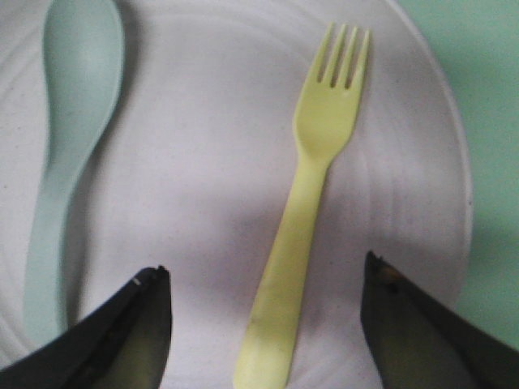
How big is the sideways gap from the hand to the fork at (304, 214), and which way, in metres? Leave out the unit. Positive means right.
0.017
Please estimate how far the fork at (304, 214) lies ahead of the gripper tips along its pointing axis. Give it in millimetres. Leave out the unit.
56
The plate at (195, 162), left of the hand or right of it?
left
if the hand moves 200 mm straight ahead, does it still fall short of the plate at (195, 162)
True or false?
false
